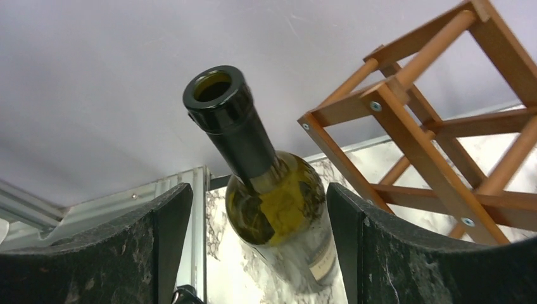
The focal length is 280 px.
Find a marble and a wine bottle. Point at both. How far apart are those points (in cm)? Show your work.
Marble: at (243, 282), depth ≈ 35.3 cm
Wine bottle: at (277, 210), depth ≈ 17.5 cm
Gap in the image plane ≈ 13.5 cm
Depth gap = 35.3 - 17.5 = 17.8 cm
Straight-line distance = √(gap in the image plane² + depth gap²) = √(13.5² + 17.8²) = 22.3 cm
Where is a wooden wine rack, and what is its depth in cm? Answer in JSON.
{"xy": [484, 206], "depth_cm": 17.9}
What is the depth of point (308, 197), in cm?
18.3
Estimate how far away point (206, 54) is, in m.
0.317
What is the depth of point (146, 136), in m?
0.407
